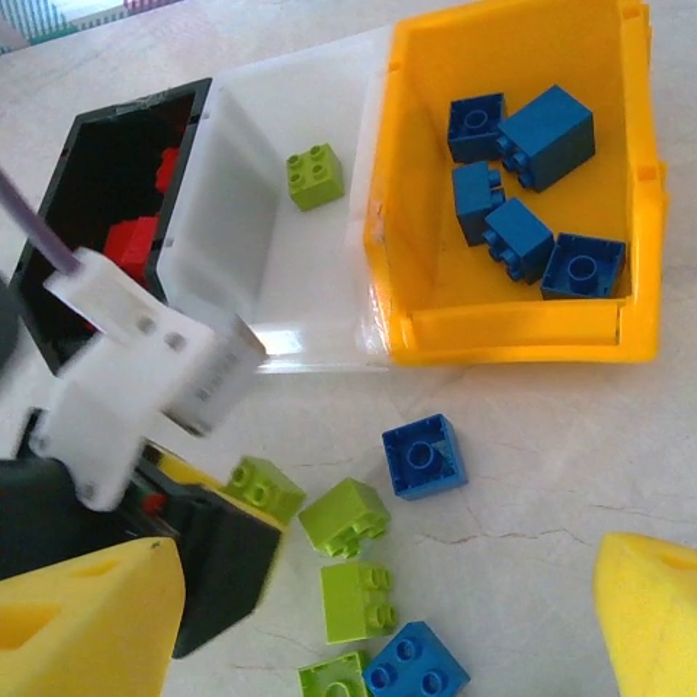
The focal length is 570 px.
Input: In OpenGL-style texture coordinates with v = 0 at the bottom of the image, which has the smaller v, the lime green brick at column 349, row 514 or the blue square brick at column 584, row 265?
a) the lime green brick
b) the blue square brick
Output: a)
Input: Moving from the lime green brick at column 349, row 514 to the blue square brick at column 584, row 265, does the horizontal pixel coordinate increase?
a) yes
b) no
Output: a)
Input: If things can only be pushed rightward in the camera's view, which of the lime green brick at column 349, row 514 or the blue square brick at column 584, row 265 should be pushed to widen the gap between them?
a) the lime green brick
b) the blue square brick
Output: b)
